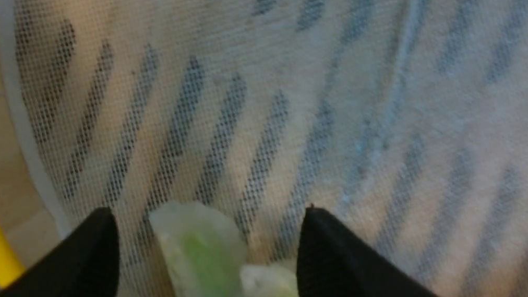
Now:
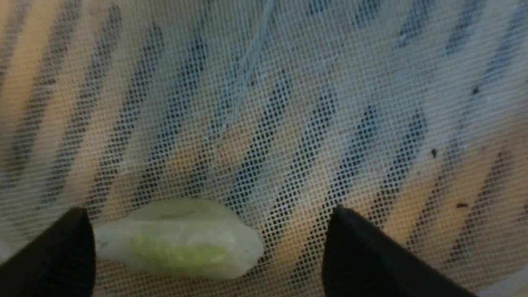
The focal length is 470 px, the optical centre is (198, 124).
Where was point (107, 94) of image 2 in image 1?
[236, 163]
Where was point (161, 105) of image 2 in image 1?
[292, 173]
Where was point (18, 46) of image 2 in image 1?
[144, 119]
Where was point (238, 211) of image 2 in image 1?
hidden
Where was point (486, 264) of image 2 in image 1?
out of view
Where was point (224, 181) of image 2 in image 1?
hidden
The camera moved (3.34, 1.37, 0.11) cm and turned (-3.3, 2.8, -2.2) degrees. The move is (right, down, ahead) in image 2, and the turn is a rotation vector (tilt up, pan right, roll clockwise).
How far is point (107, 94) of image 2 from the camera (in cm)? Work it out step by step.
Match in image 1: (236, 163)
Lens distortion: small
With the camera's turn undone = (236, 163) rotated by (3.3, -2.8, 2.2) degrees = (212, 137)
Parallax in x = 212 − 107 = 105 px
Pixels from centre = 212 − 198 = 14 px
Depth = (focal length × move right − pixels from centre × move ahead) / parallax = (470 × 3.34 − 14 × 0.11) / 105 = (1569.8 − 1.54) / 105 = 1568.26 / 105 = 14.9 cm
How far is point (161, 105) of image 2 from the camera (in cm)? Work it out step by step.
Match in image 1: (292, 173)
Lens distortion: small
With the camera's turn undone = (292, 173) rotated by (3.3, -2.8, 2.2) degrees = (267, 149)
Parallax in x = 267 − 161 = 106 px
Pixels from centre = 267 − 198 = 69 px
Depth = (focal length × move right − pixels from centre × move ahead) / parallax = (470 × 3.34 − 69 × 0.11) / 106 = (1569.8 − 7.59) / 106 = 1562.21 / 106 = 14.7 cm
